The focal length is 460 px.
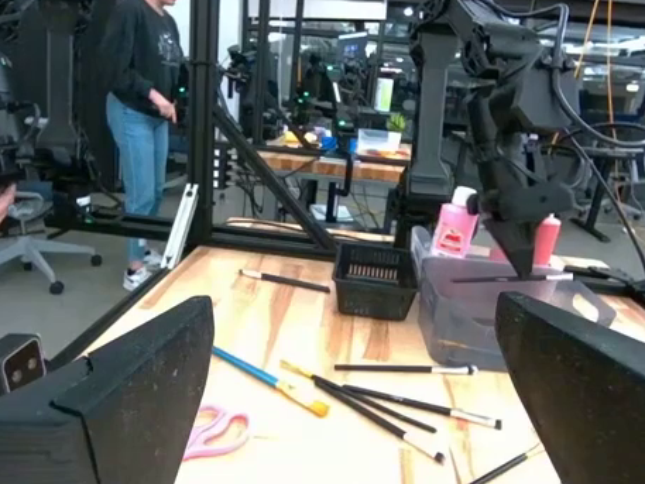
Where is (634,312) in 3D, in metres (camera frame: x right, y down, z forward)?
(0.472, 0.107, 0.690)

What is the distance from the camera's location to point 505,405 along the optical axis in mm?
452

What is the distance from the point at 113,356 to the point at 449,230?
22.88 inches

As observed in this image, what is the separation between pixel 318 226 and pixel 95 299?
194.2 centimetres

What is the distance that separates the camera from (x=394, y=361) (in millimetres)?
508

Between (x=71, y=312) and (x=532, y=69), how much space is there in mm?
2291

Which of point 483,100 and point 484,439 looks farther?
point 483,100

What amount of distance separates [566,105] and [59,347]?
205.7 centimetres

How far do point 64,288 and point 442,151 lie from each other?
2307mm

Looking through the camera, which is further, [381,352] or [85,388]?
[381,352]

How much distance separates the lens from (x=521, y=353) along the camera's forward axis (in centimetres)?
10.7

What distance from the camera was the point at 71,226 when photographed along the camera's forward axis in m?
0.82

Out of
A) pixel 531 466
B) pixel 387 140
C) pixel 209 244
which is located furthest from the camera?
pixel 387 140

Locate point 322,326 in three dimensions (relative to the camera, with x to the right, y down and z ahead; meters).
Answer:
(0.000, 0.104, 0.570)

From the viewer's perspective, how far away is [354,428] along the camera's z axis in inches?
15.83

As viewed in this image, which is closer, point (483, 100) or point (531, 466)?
point (531, 466)

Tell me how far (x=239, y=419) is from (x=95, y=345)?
0.634 feet

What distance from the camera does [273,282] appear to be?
0.68 m

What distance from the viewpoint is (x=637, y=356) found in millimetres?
75

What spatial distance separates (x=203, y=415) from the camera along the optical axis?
398 mm

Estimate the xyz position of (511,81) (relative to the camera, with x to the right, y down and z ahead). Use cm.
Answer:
(17.8, -15.2, 43.3)

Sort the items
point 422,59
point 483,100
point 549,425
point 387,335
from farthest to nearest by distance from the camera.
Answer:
point 422,59 → point 387,335 → point 483,100 → point 549,425

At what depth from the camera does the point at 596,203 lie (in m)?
4.32
